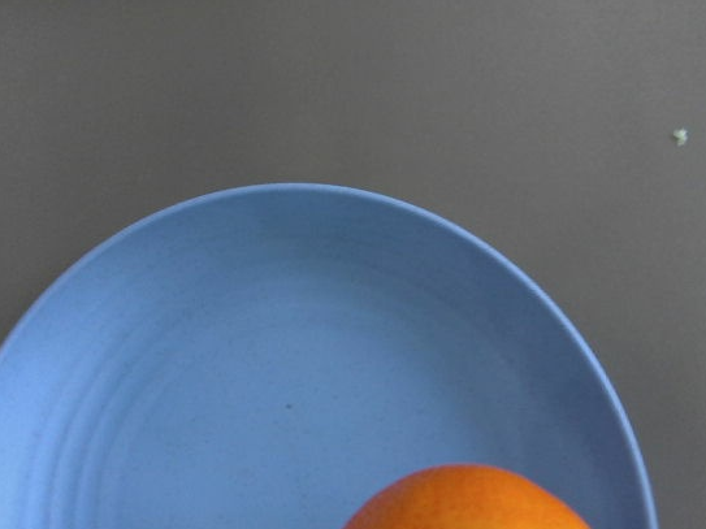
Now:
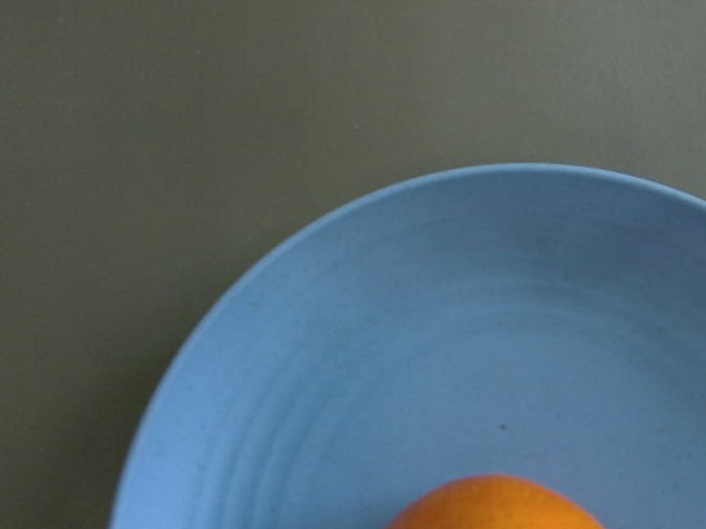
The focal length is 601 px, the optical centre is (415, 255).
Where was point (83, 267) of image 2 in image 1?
out of view
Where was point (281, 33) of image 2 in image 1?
[182, 23]
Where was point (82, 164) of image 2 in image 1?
[0, 144]
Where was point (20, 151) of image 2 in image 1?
out of view
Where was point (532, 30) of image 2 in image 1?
[409, 22]
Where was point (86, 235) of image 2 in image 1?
[2, 209]
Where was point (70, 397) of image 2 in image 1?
out of view
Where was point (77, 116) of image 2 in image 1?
out of view
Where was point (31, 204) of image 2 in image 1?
out of view
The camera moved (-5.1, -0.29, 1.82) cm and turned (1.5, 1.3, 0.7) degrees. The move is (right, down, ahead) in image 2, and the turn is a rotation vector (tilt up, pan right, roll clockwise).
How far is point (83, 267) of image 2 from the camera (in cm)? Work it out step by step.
Match in image 1: out of view, so can't triangulate
Depth ~ 21.1 cm
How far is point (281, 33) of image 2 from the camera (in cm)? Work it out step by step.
Match in image 1: (182, 23)
Lens distortion: small
Without the rotation = (182, 23) rotated by (-1.5, -1.3, -0.7) degrees = (166, 42)
Shift in x = 166 - 281 = -115 px
Pixels from centre = 166 - 415 = -249 px
Depth = (focal length * move right - pixels from centre * move ahead) / shift = (601 * (-5.1) - (-249) * 1.82) / (-115) = (-3065.1 - (-453.18)) / (-115) = -2611.92 / (-115) = 22.7 cm
